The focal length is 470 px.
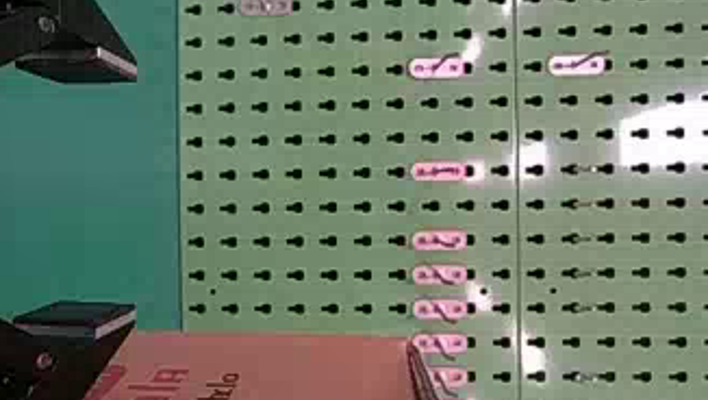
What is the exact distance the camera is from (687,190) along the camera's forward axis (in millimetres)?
683

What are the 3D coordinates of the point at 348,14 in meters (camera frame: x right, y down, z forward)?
(-0.009, -0.275, 0.687)

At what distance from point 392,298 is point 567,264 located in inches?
10.24

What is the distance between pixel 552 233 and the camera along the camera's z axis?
2.267ft

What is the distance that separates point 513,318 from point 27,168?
78.0cm

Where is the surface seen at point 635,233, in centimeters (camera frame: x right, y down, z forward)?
(40.4, 4.8, 68.8)

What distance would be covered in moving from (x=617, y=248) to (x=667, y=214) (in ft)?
0.280

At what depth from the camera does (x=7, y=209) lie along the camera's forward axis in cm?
71.4

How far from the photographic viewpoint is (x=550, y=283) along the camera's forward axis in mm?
695

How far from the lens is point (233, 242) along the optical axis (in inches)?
28.38

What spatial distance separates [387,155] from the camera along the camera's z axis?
2.269ft

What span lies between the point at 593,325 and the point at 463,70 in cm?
41.7

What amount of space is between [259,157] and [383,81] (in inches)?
8.46

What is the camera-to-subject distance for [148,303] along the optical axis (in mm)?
710

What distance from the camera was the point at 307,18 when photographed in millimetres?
689

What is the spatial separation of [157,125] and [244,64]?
0.532 feet

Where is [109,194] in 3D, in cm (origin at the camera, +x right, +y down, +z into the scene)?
(-37.8, -0.9, 70.7)

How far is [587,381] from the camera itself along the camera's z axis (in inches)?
27.54
